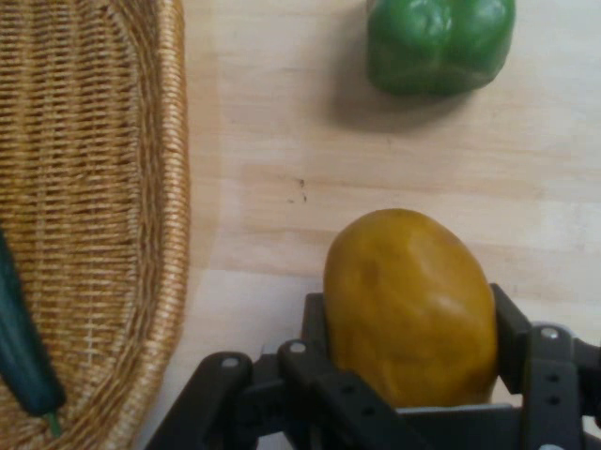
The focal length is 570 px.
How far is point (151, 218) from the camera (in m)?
0.282
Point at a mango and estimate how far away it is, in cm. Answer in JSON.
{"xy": [410, 304], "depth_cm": 15.2}
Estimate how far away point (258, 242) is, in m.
0.283
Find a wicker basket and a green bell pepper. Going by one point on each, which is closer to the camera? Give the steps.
Wicker basket: pixel (89, 216), depth ≈ 29.0 cm
Green bell pepper: pixel (440, 42), depth ≈ 24.4 cm
Depths: 24.4 < 29.0
Closer: green bell pepper
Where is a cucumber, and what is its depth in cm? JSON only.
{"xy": [21, 348], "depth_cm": 26.0}
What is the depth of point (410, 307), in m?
0.152
